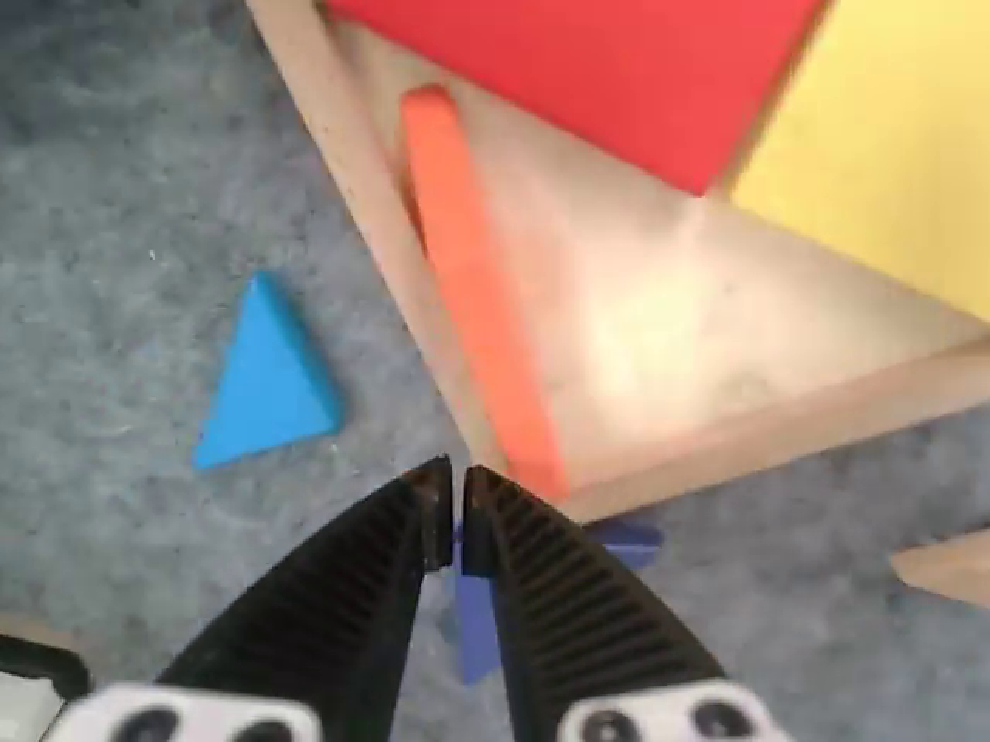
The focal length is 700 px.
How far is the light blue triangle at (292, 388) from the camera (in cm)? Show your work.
Physical size ≈ 2.4 cm
Edge pixels: (224, 368), (343, 404)
Size in the image = √((343 − 224)² + (404 − 368)²) = 124 px
Distance from the camera = focal length × physical size / size in the image = 700 × 2.4 / 124 = 13.5 cm
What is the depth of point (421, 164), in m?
0.122
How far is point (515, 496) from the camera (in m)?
0.117
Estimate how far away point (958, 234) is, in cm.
12.7
